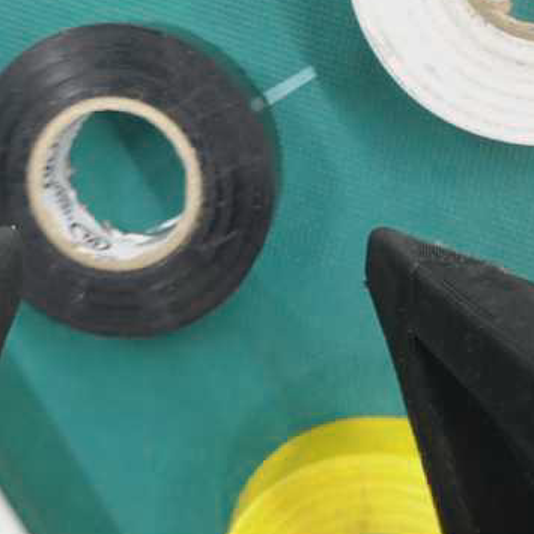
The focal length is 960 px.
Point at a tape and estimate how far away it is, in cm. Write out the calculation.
Location: (109, 280)
Opposite edges: (71, 323), (167, 35)
Apparent size = sqrt((167 - 71)^2 + (323 - 35)^2) = 304 px
Actual size: about 6.7 cm
Depth = focal length * actual size / apparent size = 960 * 6.7 / 304 = 21.2 cm
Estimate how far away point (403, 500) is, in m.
0.205
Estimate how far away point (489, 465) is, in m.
0.120
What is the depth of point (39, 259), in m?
0.211
